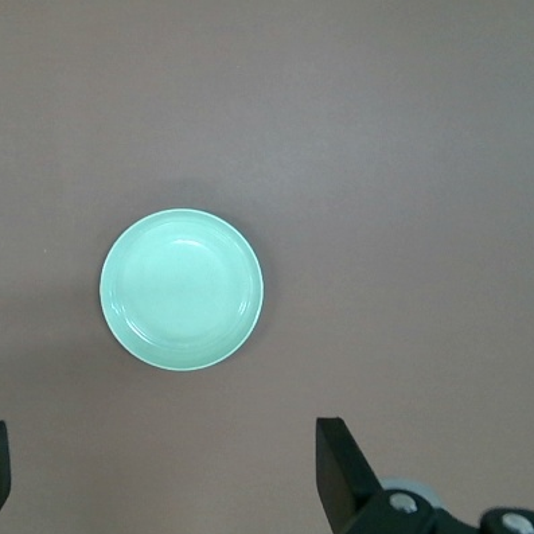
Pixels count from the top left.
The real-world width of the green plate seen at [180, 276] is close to 19.7 centimeters.
